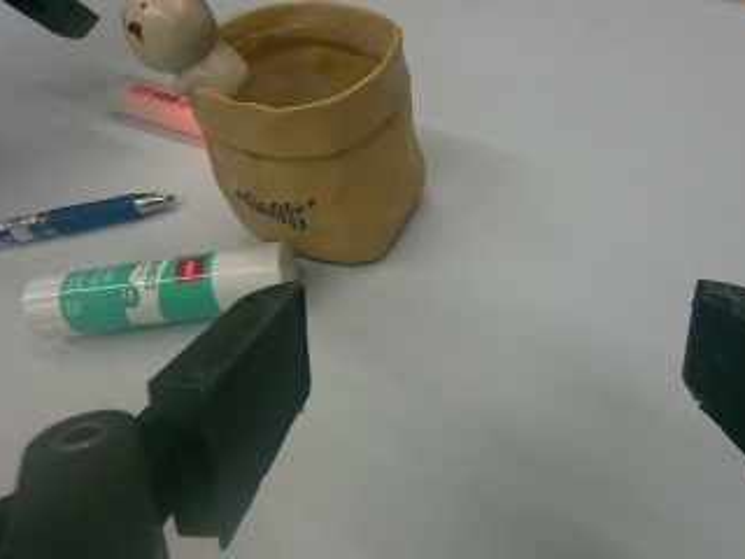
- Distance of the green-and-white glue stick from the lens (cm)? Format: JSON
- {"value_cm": 18.2}
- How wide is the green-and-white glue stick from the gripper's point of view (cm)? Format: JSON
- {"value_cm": 2.2}
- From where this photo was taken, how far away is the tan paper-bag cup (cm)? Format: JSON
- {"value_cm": 16.1}
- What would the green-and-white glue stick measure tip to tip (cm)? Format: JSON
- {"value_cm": 9.8}
